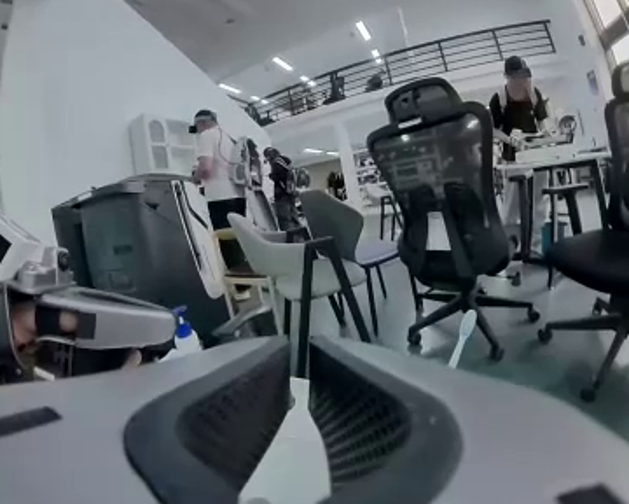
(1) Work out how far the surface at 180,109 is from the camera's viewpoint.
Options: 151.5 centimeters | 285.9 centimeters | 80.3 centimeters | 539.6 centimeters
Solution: 285.9 centimeters
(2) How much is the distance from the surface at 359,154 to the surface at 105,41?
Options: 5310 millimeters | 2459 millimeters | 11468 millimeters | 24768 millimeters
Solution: 5310 millimeters
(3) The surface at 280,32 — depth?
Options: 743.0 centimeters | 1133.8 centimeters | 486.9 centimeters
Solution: 486.9 centimeters
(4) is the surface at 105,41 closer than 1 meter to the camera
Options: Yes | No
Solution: No
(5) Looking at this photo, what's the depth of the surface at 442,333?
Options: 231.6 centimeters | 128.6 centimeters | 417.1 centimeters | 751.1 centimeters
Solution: 128.6 centimeters
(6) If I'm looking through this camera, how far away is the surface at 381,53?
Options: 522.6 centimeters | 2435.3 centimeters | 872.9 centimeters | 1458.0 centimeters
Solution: 522.6 centimeters
